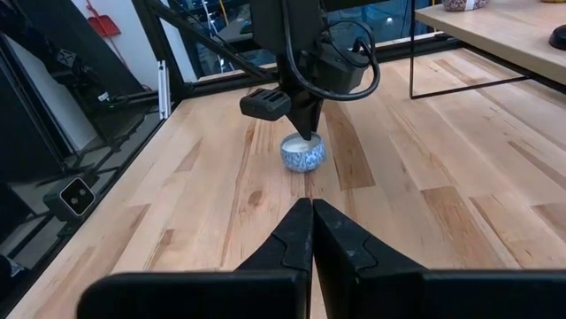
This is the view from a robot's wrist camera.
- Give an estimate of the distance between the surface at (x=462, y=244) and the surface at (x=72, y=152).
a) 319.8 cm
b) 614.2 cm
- a) 319.8 cm
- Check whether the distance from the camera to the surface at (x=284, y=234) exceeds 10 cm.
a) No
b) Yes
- a) No
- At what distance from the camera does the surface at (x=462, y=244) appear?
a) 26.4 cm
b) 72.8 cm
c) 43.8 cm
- a) 26.4 cm
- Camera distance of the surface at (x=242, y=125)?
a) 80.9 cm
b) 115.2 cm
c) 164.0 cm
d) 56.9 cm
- d) 56.9 cm
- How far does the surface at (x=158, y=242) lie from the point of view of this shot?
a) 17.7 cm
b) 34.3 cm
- b) 34.3 cm
